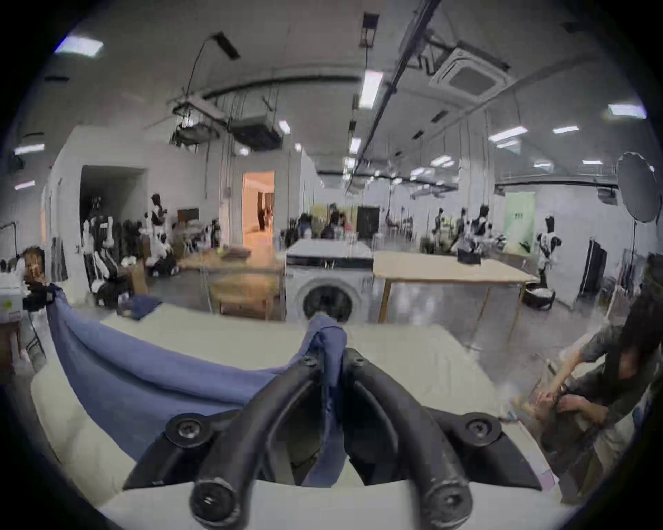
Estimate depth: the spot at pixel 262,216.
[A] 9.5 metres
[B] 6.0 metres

B

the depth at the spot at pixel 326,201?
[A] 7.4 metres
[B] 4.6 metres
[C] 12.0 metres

A

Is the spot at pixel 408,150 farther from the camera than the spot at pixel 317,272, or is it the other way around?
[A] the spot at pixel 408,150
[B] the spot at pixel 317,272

A

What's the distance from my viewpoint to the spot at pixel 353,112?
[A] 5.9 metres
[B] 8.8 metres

A

